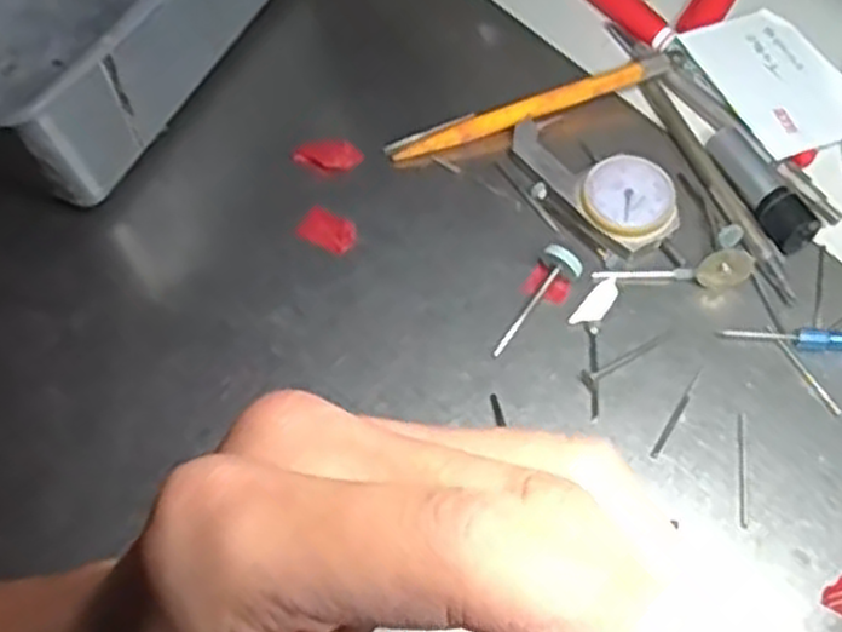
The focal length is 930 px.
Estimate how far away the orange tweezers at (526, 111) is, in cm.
39.6
